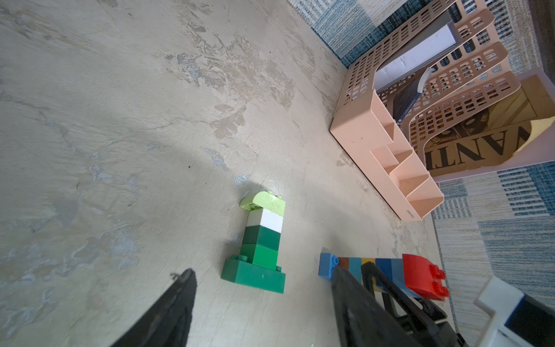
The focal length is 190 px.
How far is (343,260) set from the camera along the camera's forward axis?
0.286m

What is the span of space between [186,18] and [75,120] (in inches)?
7.77

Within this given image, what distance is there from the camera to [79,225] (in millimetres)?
153

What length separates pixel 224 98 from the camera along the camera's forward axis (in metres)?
0.273

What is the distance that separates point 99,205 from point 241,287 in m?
0.155

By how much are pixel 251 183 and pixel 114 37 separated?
21.3cm

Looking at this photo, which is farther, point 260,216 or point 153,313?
point 260,216

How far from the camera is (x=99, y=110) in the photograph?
0.182 meters

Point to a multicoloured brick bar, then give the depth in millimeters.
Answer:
(416,275), 198 millimeters

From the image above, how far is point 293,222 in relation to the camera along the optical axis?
0.284 metres

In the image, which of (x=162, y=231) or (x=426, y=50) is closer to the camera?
(x=162, y=231)

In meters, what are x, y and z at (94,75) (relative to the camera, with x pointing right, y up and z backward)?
(-0.168, 0.084, -0.187)

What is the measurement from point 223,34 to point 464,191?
2.974 ft

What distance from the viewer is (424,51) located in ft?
1.284

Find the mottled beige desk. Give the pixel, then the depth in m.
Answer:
[120, 120], 0.190 m

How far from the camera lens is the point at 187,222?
0.655 feet

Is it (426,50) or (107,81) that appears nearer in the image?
(107,81)

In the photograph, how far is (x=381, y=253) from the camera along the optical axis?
1.338 feet

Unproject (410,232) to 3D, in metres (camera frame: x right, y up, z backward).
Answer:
(0.384, -0.162, -0.526)
